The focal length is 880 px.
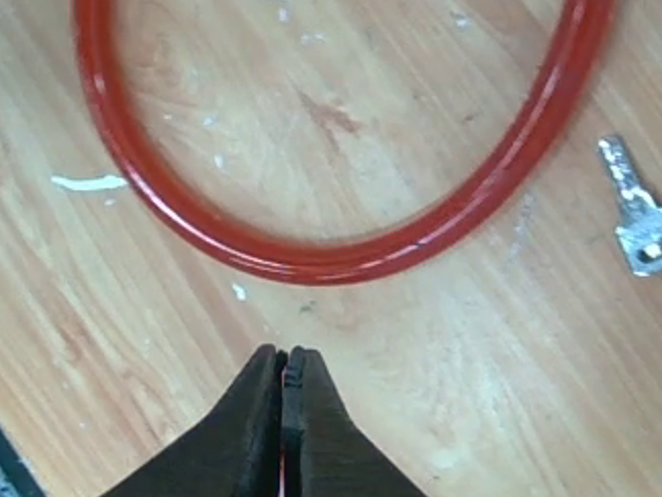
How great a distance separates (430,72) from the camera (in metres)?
0.271

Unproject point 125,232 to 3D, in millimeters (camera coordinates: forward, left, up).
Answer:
(327, 76, 6)

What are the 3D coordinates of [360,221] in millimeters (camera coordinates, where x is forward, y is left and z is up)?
(290, -10, 9)

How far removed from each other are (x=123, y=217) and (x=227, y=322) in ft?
0.182

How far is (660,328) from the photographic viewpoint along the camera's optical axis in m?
0.261

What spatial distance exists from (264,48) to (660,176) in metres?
0.131

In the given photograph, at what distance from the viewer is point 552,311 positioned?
27.2 cm

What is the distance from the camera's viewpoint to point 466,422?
0.955 feet

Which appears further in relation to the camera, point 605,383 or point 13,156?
point 13,156

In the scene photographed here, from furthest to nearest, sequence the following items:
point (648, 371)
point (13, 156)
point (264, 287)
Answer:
point (13, 156), point (264, 287), point (648, 371)

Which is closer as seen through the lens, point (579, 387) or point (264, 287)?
point (579, 387)

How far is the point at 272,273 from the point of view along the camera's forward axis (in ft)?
0.975

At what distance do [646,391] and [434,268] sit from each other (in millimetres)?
75

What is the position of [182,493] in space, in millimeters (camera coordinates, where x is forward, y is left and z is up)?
(85, 14, -24)

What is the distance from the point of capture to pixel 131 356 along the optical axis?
33.9 centimetres

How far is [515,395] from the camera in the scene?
28.3 centimetres

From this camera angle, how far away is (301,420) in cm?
10.9

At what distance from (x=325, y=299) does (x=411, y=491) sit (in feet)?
0.704

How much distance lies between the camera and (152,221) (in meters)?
0.321

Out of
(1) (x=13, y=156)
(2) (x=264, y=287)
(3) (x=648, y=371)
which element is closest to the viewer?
(3) (x=648, y=371)

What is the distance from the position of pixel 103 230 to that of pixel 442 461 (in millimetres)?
150

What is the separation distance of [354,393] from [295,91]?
10.5 centimetres
